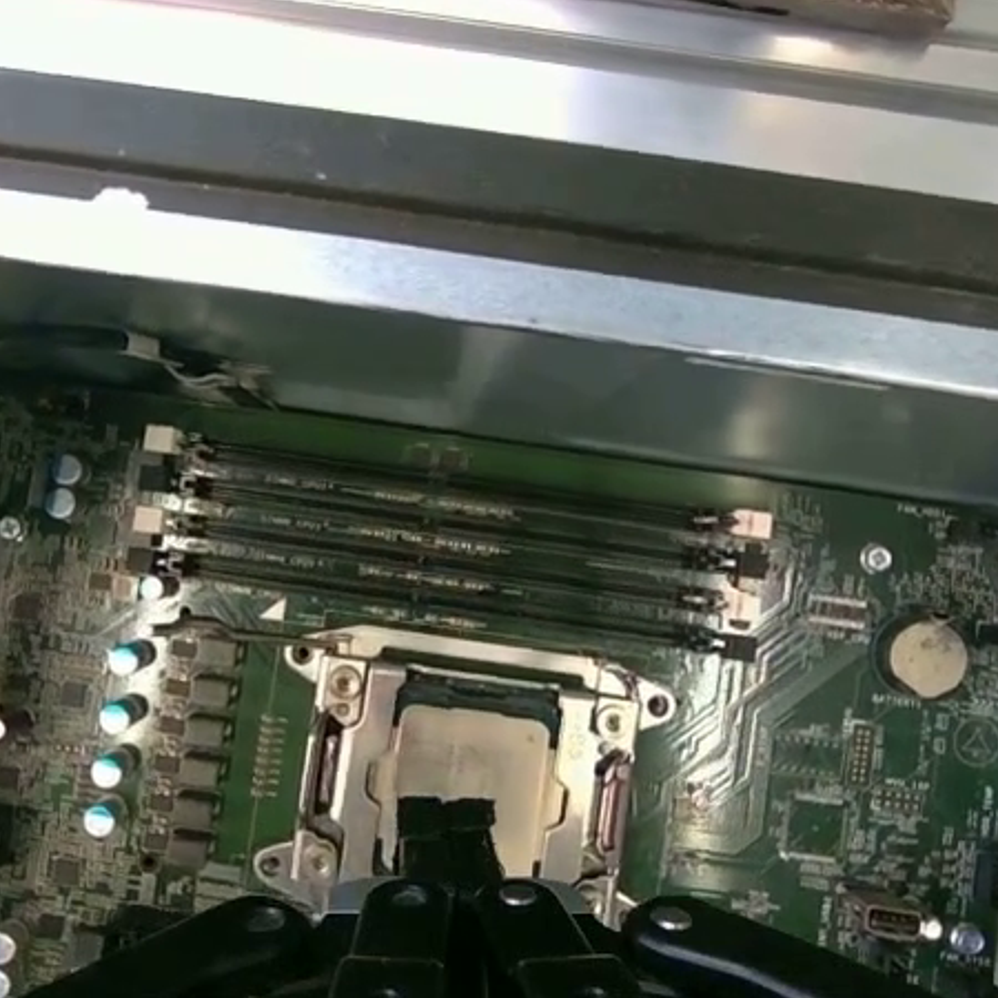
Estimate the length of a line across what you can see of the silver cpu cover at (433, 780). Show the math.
Real span ≈ 8.2 cm
Edges: (304, 763), (625, 806)
Apparent span = √((625 - 304)² + (806 - 763)²) = 324 px
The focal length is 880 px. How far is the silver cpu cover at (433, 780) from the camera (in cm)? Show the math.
Depth = focal length · real span / apparent span = 880 · 8.2 / 324 = 22.3 cm
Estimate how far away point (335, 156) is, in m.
0.08
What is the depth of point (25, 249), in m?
0.09
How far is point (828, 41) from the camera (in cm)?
26.1
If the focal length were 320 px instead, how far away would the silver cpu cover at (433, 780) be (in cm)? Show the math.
Depth = focal length · real span / apparent span = 320 · 8.2 / 324 = 8.1 cm
